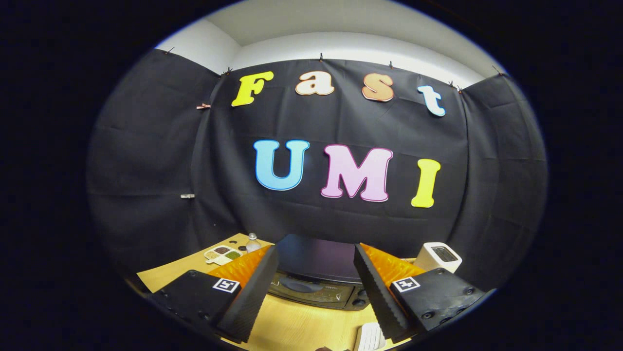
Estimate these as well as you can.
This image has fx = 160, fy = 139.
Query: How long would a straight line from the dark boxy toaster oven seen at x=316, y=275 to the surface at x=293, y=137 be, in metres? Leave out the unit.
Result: 0.747
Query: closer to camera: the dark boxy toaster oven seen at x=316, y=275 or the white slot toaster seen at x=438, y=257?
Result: dark boxy toaster oven
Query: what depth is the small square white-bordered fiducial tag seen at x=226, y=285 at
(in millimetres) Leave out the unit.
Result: 60
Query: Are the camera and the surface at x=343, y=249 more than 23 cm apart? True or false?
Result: True.
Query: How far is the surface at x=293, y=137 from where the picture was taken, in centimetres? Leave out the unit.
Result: 83.0
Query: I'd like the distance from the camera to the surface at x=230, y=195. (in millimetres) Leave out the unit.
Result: 849
